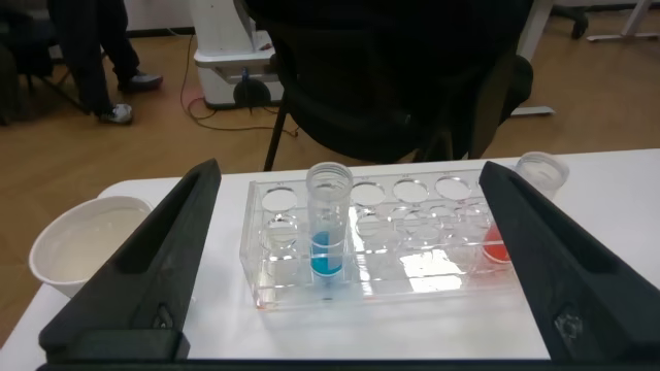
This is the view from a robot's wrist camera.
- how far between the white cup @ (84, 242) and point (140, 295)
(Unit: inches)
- 7.7 inches
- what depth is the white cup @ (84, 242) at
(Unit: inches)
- 8.9 inches
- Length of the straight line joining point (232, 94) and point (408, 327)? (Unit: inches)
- 71.7 inches
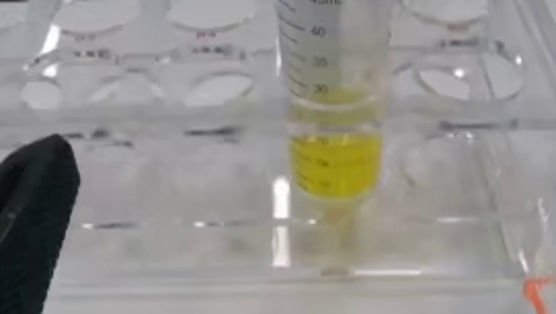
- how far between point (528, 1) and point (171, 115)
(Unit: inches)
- 4.3 inches
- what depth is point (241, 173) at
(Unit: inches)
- 9.4 inches
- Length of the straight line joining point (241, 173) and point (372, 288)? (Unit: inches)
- 2.4 inches
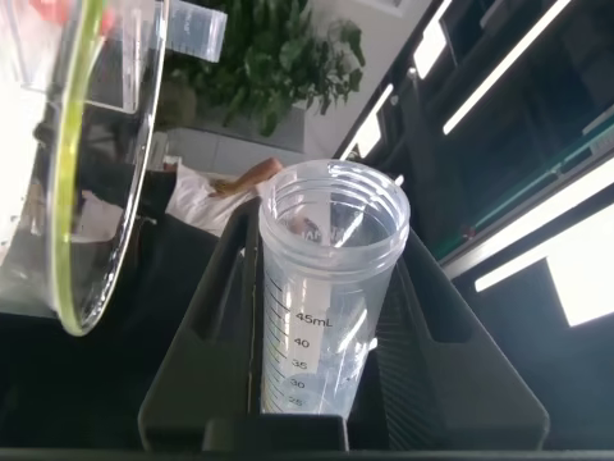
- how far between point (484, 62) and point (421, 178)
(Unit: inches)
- 51.5 inches
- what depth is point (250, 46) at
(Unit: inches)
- 103.1 inches
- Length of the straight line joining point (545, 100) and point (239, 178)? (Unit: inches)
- 111.2 inches
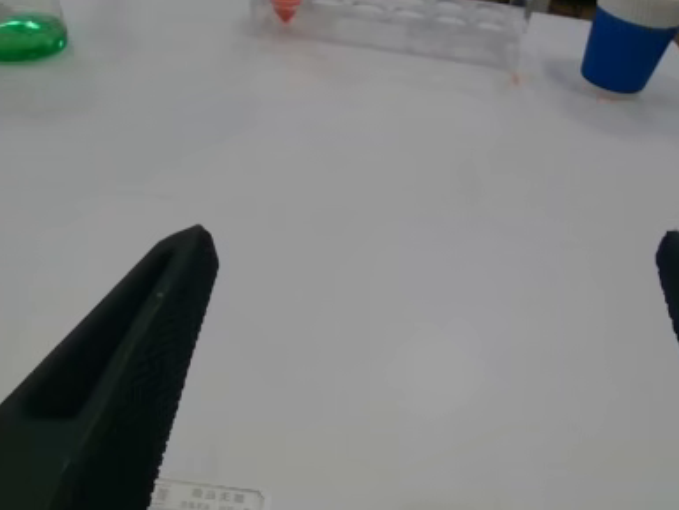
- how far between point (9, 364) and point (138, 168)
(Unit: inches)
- 5.8 inches
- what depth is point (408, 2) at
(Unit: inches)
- 23.8 inches
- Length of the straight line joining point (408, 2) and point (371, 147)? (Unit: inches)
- 11.2 inches
